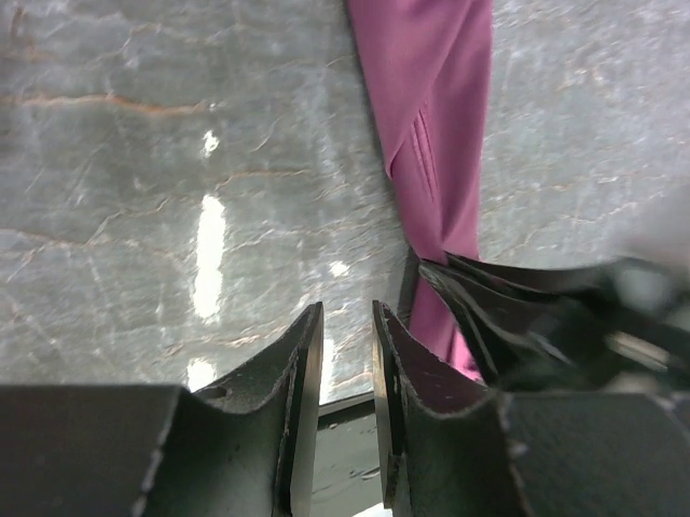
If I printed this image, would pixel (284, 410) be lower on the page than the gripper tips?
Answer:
yes
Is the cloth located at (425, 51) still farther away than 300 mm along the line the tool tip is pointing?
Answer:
no
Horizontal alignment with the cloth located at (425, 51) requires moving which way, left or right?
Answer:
right
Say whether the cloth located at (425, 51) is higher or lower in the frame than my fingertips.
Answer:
higher
